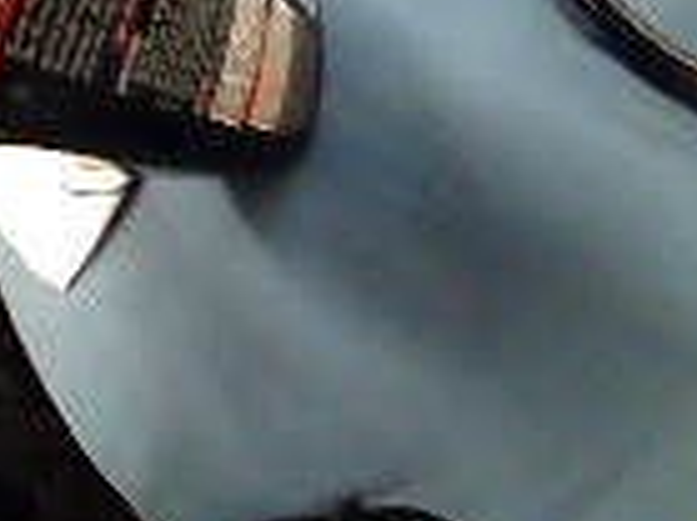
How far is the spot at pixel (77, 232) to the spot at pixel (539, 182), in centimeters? The estimated distance from the spot at pixel (539, 182) to the spot at pixel (77, 232) is 20.9 cm.
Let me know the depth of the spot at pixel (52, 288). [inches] The spot at pixel (52, 288) appears at a camera distance of 7.6 in.
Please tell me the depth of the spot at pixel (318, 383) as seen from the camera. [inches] The distance between the lens and the spot at pixel (318, 383) is 5.9 in.
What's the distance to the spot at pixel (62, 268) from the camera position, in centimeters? In this image, the depth of the spot at pixel (62, 268) is roughly 18.1 cm.
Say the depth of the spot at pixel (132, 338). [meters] The depth of the spot at pixel (132, 338) is 0.178 m.
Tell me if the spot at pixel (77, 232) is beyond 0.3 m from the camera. No
